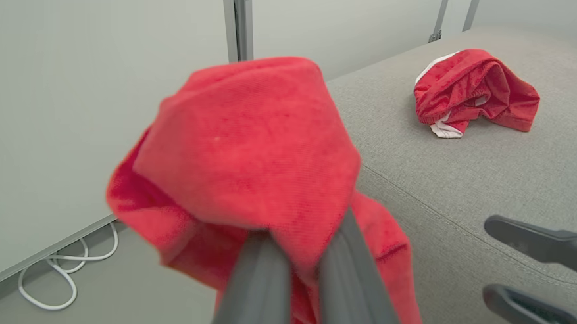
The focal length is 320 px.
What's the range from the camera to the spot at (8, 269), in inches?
24.8 inches
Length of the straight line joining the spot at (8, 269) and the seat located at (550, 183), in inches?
35.7 inches
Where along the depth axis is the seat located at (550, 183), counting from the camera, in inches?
15.1 inches
